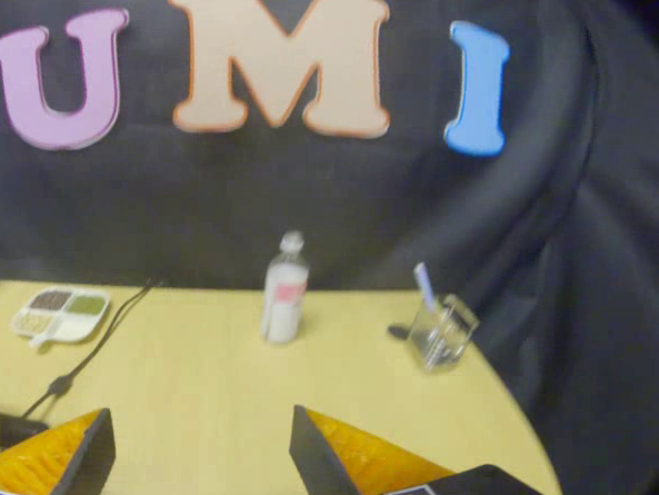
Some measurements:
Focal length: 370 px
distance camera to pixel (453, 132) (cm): 66.2
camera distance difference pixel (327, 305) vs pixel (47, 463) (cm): 63.8
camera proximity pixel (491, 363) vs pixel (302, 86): pixel (302, 86)
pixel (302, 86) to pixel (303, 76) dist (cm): 2.1
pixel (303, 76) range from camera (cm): 55.2
